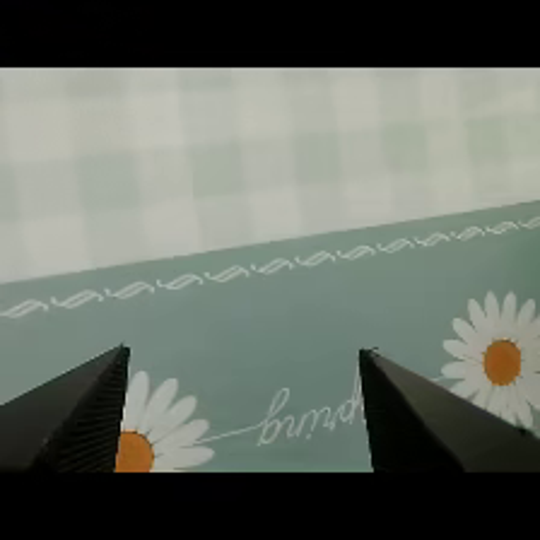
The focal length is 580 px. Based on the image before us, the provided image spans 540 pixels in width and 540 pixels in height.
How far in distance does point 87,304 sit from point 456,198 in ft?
1.000

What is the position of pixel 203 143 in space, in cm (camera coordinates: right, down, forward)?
(-3.4, -9.7, 41.3)

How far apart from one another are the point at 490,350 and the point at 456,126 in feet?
0.619

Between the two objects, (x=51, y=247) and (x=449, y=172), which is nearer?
(x=51, y=247)

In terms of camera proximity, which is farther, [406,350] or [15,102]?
[406,350]

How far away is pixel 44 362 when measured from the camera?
37.2 centimetres

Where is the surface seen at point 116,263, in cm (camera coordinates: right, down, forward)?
(-9.1, -1.1, 39.0)

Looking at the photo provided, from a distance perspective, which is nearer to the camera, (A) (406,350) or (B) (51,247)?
(B) (51,247)

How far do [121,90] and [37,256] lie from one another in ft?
0.418

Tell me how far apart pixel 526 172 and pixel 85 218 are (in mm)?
370

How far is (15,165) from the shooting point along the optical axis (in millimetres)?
374

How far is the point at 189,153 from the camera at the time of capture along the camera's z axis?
410 millimetres

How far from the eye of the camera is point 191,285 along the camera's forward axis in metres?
0.406

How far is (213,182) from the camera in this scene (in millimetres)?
414

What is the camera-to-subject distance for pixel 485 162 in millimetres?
488

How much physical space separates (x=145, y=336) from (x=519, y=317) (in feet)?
1.038

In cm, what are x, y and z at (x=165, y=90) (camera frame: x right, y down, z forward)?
(-6.1, -13.3, 40.7)

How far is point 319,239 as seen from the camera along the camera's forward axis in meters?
0.438

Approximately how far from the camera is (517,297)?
493 mm

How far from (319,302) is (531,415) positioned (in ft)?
0.720

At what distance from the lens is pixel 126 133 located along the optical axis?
1.303ft
